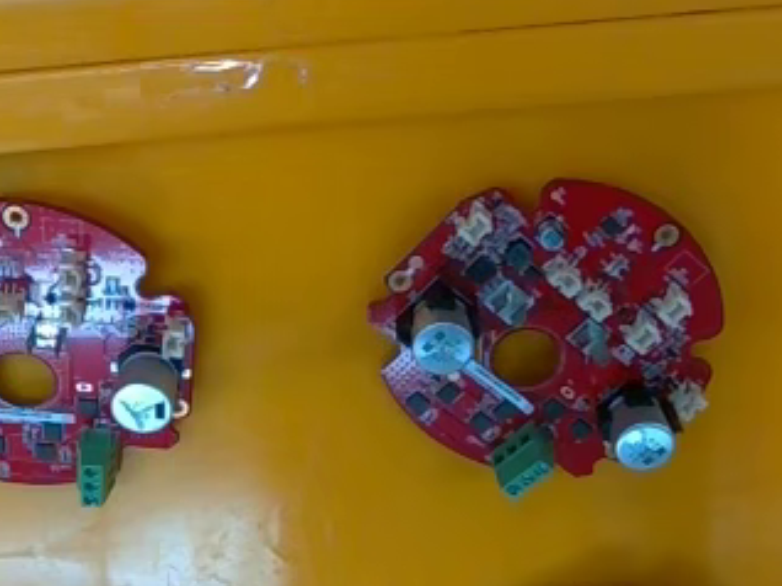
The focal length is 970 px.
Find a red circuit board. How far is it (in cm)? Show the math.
Position in the image: (606, 279)
Edges: (379, 300), (695, 343)
Span in the image = √((695 - 379)² + (343 - 300)²) = 319 px
Physical span ≈ 8.6 cm
Depth = focal length · physical span / span in the image = 970 · 8.6 / 319 = 26.2 cm
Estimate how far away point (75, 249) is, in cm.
24.6
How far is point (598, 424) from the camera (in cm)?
27.2
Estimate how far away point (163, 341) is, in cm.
25.1
